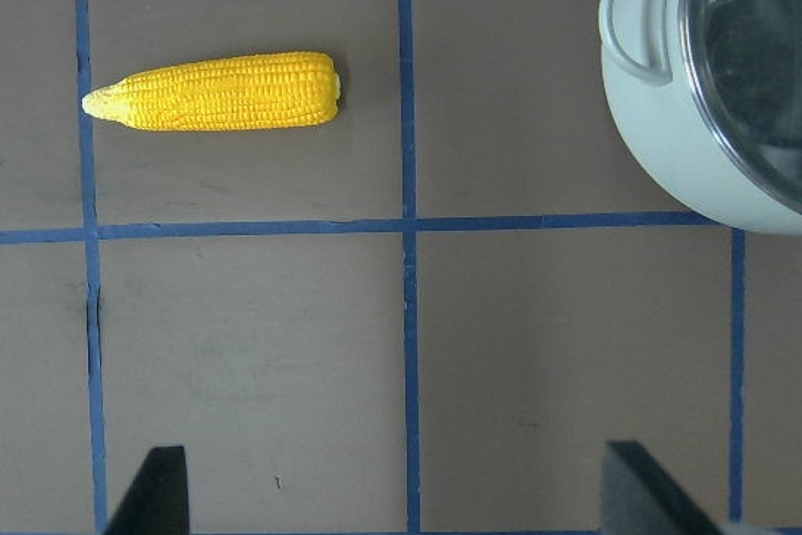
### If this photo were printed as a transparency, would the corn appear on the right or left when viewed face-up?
left

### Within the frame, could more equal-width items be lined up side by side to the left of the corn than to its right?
no

